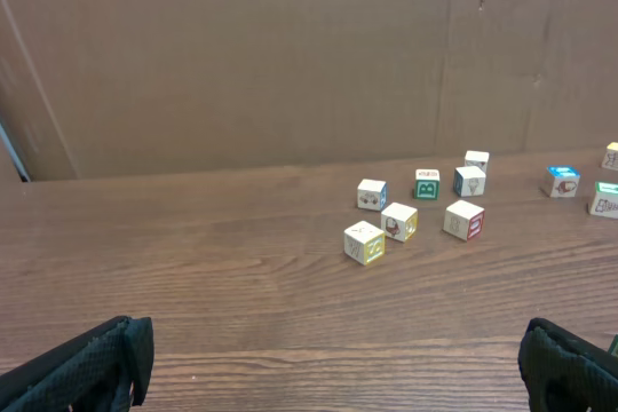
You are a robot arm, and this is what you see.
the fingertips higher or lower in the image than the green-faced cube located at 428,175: lower
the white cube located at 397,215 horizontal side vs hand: right
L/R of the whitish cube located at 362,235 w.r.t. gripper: right
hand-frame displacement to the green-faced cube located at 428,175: right by 14.0 centimetres; down by 10.7 centimetres; forward by 38.9 centimetres
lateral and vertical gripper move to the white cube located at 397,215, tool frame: right by 8.3 centimetres; down by 11.7 centimetres
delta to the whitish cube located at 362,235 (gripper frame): right by 4.1 centimetres; down by 12.2 centimetres; forward by 26.0 centimetres
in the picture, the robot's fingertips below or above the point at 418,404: above
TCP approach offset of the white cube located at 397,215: 29.4 centimetres
